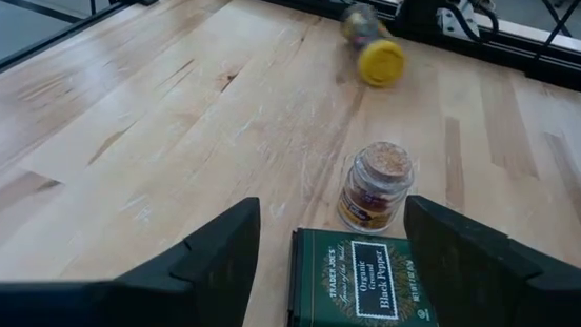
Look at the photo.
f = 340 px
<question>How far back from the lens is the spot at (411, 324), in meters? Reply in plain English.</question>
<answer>The range from the camera to the spot at (411, 324) is 0.168 meters.</answer>
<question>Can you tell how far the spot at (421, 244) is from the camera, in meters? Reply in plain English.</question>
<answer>The spot at (421, 244) sits 0.093 meters from the camera.</answer>
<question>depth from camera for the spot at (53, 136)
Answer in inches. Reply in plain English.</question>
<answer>The spot at (53, 136) appears at a camera distance of 10.6 inches.</answer>
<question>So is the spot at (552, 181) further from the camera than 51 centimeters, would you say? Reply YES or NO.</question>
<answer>NO.</answer>
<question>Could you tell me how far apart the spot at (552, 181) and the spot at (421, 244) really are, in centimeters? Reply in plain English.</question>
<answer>The spot at (421, 244) lies at a distance from the spot at (552, 181) of about 28.9 centimeters.</answer>
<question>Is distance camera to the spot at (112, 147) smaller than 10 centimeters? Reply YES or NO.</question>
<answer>NO.</answer>
